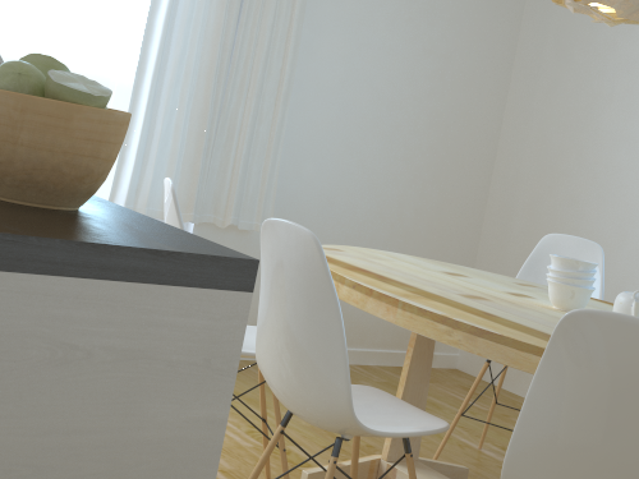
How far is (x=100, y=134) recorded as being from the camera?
1.50 metres

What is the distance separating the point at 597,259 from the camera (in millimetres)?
4383

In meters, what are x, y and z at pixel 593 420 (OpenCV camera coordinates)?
(0.50, 0.33, 2.06)

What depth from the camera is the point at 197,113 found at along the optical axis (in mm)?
4977

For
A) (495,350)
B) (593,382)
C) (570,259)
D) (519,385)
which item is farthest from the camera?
(519,385)

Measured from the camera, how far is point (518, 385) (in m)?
5.78

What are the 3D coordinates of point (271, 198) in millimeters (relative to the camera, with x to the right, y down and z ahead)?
(-219, -192, 5293)

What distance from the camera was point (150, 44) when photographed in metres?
4.88

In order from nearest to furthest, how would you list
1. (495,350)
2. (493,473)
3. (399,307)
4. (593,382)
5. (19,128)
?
(19,128) → (593,382) → (495,350) → (399,307) → (493,473)

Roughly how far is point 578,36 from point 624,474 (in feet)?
13.0

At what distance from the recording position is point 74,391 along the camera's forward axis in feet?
4.27

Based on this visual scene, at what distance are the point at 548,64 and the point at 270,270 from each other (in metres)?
3.50

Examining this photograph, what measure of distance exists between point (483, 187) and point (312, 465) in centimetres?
251

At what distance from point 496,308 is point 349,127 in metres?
2.52

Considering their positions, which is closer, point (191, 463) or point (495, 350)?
point (191, 463)

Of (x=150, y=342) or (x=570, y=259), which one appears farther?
(x=570, y=259)

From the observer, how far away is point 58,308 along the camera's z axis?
127 centimetres

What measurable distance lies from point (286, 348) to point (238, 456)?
134 centimetres

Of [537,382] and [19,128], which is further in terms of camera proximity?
[537,382]

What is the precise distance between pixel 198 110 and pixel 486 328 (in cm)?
255

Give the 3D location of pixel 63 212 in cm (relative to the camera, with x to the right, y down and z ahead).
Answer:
(-33, -4, 151)

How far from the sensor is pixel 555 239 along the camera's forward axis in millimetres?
4492

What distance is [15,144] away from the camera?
4.83 feet
